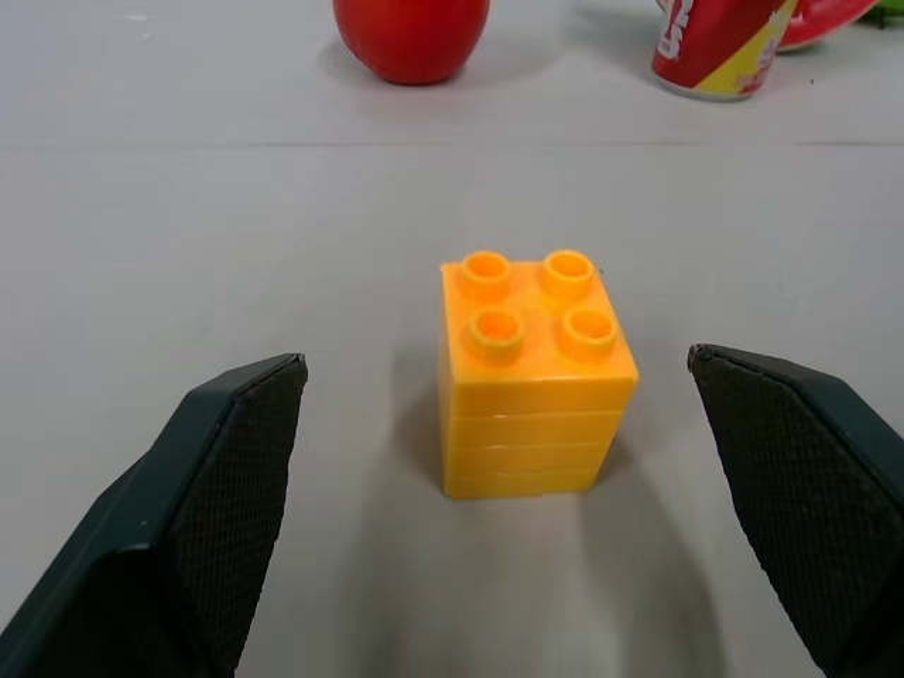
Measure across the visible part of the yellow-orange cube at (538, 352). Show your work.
Real size ≈ 5.0 cm
Edges: (537, 262), (541, 495)
Size in pixels = sqrt((541 - 537)^2 + (495 - 262)^2) = 233 px
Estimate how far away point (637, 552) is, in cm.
11.4
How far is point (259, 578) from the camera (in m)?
0.07
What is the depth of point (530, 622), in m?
0.10
